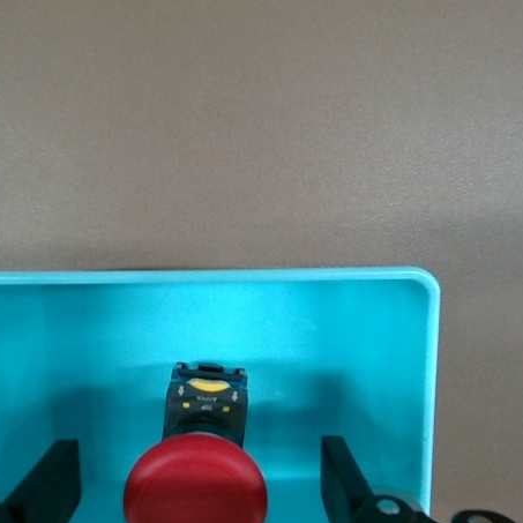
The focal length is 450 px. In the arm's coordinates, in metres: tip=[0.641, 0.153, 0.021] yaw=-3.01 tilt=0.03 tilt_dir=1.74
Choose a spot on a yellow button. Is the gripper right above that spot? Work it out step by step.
Yellow button: pixel (207, 386)
Where the gripper would land: (201, 451)
Error right in the picture ≈ 0.003 m
Error up in the picture ≈ 0.029 m
Picture right, in the arm's axes = (cos(yaw), sin(yaw)) = (cos(-3.01), sin(-3.01)) = (-0.991, -0.131)
Picture up, in the arm's axes = (-sin(yaw), cos(yaw)) = (0.131, -0.991)
Move = error right · picture right + error up · picture up = 0.003 · (-0.991, -0.131) + 0.029 · (0.131, -0.991) = (0.001, -0.029) m
Target = tip + move = (0.641, 0.153) + (0.001, -0.029) = (0.642, 0.124) m
Distance to move = √(0.001² + (-0.029)²) = 0.029 m
Lined up (within 0.02 m)? 0.029 ≥ 0.02, so no
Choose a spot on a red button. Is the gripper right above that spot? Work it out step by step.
Red button: pixel (196, 493)
Where the gripper would land: (201, 451)
Error right in the picture ≈ 0.002 m
Error up in the picture ≈ 0.015 m (measured parallel to the ground, though from here the point appears below the landing spot)
Picture right, in the arm's axes = (cos(yaw), sin(yaw)) = (cos(-3.01), sin(-3.01)) = (-0.991, -0.131)
Picture up, in the arm's axes = (-sin(yaw), cos(yaw)) = (0.131, -0.991)
Move = error right · picture right + error up · picture up = 0.002 · (-0.991, -0.131) + 0.015 · (0.131, -0.991) = (0.000, -0.015) m
Target = tip + move = (0.641, 0.153) + (0.000, -0.015) = (0.641, 0.138) m
Distance to move = √(0.000² + (-0.015)²) = 0.015 m
Lined up (within 0.02 m)? 0.015 < 0.02, so yes
